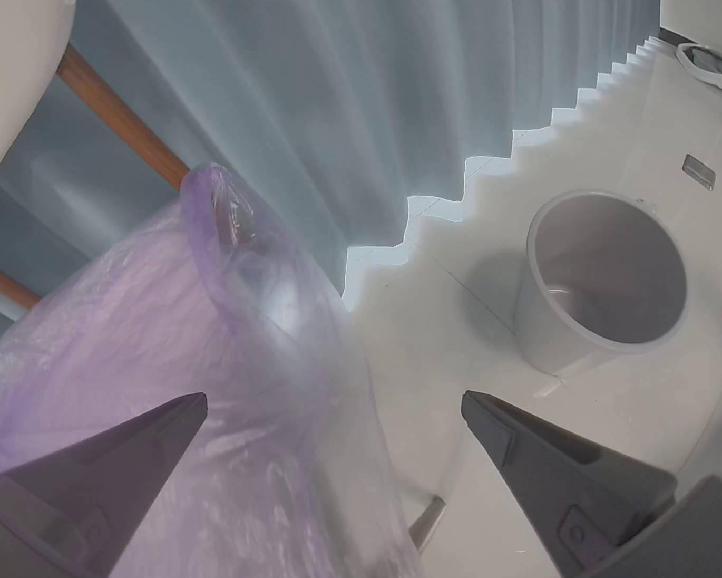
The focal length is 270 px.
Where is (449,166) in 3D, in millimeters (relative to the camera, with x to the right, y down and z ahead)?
(208, -275, 582)

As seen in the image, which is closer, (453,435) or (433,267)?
(453,435)

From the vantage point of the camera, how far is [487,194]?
68.2 cm

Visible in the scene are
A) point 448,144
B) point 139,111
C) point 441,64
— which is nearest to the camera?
point 139,111

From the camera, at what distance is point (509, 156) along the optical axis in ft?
2.189

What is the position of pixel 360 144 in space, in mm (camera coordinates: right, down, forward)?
(3, -236, 415)

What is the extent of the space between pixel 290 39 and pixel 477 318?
0.574 m

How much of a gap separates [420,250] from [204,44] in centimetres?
58.0

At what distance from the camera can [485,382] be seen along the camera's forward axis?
0.479m

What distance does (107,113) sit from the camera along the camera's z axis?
0.503 ft

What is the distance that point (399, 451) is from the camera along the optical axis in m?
0.463

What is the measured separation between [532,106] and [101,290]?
102.6 cm

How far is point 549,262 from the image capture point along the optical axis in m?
0.476

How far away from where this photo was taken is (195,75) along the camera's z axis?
23.1 centimetres

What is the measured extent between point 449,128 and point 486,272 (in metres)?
0.312

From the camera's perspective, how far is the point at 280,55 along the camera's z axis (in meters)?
0.288

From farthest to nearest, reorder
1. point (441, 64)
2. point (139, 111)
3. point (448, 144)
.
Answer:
point (448, 144), point (441, 64), point (139, 111)

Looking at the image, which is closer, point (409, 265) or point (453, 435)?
point (453, 435)

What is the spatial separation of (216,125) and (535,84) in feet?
2.717

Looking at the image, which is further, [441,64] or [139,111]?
[441,64]

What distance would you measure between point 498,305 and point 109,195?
0.685m

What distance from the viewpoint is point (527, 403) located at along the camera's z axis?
43.7cm

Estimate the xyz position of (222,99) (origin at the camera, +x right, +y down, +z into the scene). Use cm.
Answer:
(-17.2, -24.2, 27.2)
